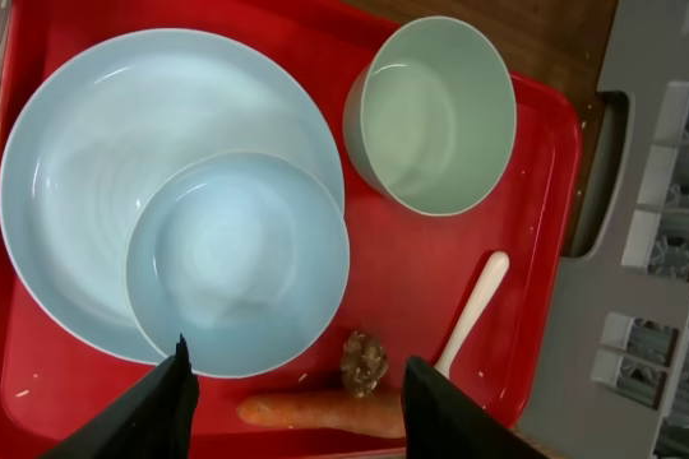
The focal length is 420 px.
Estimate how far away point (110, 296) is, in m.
0.23
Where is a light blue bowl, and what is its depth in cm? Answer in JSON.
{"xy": [237, 262], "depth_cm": 26.2}
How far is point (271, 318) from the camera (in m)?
0.26
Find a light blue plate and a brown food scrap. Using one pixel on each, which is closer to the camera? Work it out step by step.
Light blue plate: at (82, 166), depth ~ 22.3 cm
Brown food scrap: at (365, 364), depth ~ 28.8 cm
Compare the depths: 22.3 < 28.8
Answer: light blue plate
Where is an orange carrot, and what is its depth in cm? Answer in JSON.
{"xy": [319, 411], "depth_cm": 27.8}
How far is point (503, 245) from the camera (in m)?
0.35
